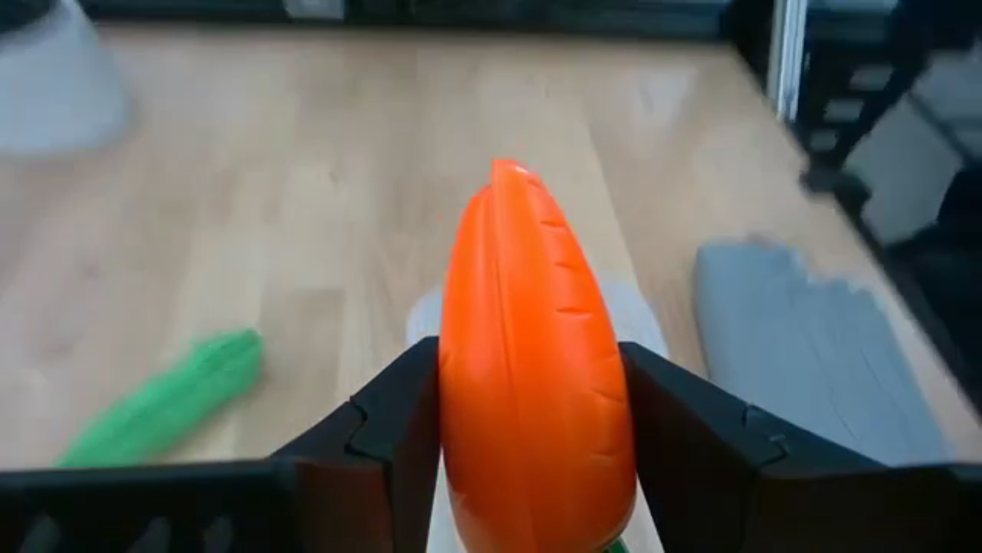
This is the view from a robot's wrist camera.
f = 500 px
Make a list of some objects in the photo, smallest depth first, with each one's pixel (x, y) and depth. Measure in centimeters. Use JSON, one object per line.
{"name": "green plastic object", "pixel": [223, 367], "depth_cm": 23.9}
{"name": "gray cloth", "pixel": [821, 357], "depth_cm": 28.8}
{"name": "white container", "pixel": [62, 91], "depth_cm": 32.1}

